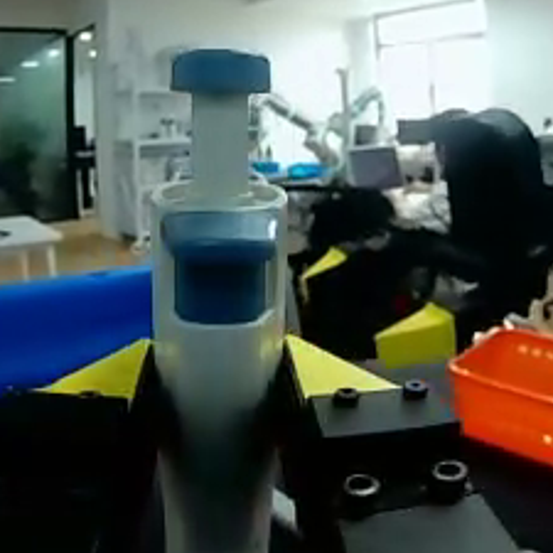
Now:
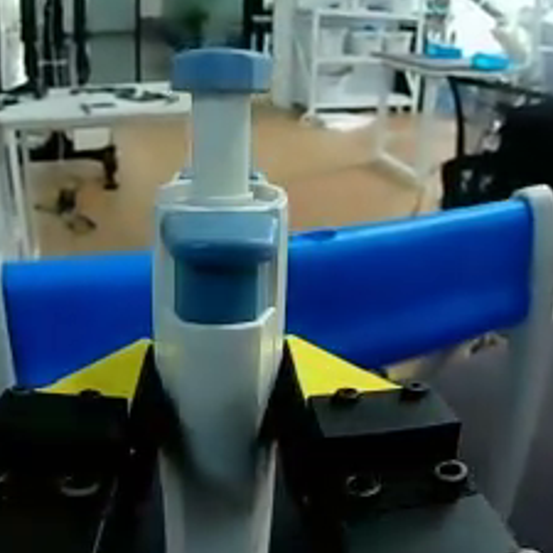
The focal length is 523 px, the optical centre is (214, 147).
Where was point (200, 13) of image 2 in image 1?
[26, 152]
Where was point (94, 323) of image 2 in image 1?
out of view
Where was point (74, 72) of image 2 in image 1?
out of view
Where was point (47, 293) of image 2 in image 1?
out of view
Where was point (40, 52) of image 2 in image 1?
out of view
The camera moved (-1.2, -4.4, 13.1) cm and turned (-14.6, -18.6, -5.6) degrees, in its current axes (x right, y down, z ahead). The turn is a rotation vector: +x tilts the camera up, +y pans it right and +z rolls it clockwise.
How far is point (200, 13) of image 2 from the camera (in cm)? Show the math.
Same point in image 1: (26, 152)
Lens distortion: too large to triangulate
Estimated depth: about 583.6 cm
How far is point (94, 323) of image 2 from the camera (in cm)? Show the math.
Same point in image 1: out of view, so can't triangulate
Estimated depth: about 18.9 cm
